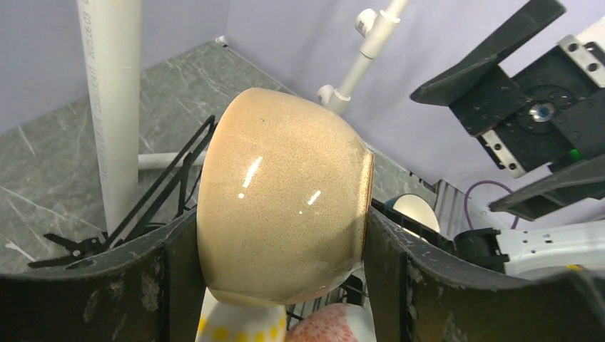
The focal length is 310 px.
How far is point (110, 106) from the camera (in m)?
0.166
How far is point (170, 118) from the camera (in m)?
0.604
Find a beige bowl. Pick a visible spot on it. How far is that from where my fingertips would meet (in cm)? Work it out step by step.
Where the fingertips would meet: at (289, 209), depth ≈ 14.9 cm
Beige bowl: at (284, 199), depth ≈ 11.5 cm
Ahead = object depth - fingertip depth = 11.5 - 14.9 = -3.4 cm
Right of the fingertips ≈ 0.0 cm
Down from the fingertips ≈ -0.8 cm
Total distance = √(ahead² + right² + down²) = √((-3.4)² + 0.0² + (-0.8)²) = 3.5 cm
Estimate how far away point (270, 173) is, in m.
0.116
